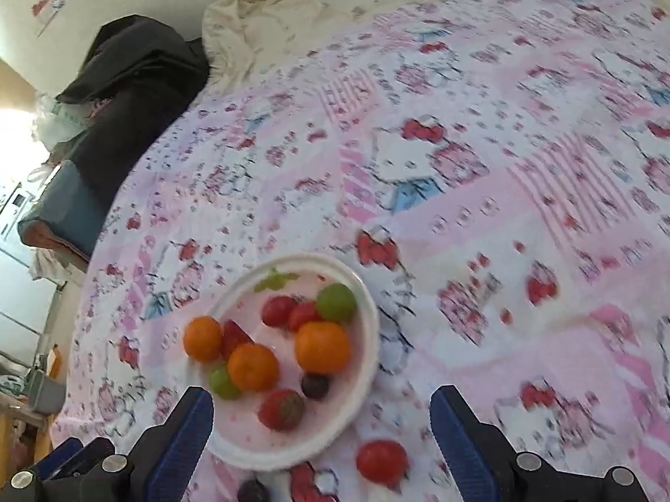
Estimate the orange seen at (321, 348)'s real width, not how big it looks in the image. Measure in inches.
Looks like 1.7 in.

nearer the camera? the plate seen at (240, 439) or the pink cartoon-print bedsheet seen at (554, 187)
That would be the pink cartoon-print bedsheet.

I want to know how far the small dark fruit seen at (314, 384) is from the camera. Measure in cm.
I'd say 27.7 cm.

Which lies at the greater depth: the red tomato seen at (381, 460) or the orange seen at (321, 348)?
The orange is deeper.

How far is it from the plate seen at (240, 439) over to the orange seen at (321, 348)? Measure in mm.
They're about 111 mm apart.

